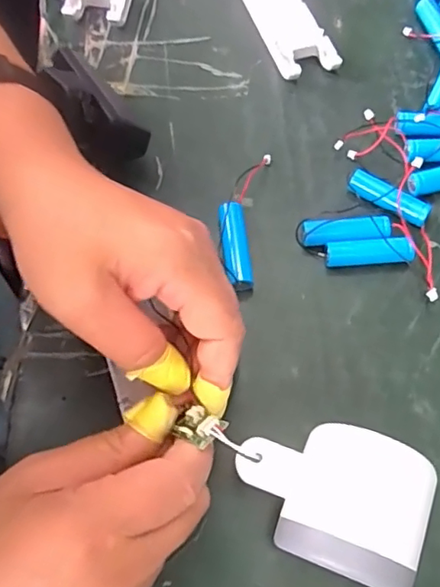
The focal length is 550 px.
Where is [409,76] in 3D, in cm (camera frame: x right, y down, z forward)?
(13.2, -14.9, 35.8)

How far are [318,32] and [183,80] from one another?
3.85 inches

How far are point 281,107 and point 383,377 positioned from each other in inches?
7.42

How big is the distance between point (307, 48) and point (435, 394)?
9.36 inches

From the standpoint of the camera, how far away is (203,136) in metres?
0.35

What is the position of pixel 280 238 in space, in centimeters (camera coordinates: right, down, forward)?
(3.8, -3.3, 32.2)

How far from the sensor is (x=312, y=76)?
0.37 m

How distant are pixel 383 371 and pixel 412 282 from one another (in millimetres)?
56

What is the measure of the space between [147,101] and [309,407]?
0.724ft

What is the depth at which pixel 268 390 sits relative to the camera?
287mm

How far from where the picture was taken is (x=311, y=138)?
34.4 cm

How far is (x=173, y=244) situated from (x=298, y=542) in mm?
127

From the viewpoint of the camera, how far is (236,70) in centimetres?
36.9

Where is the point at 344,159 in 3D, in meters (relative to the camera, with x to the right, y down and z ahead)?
(0.082, -0.086, 0.338)

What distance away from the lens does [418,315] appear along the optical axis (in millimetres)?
295

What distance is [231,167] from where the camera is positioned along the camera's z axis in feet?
1.11

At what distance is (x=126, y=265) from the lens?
0.22 m

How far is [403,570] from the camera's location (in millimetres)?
205
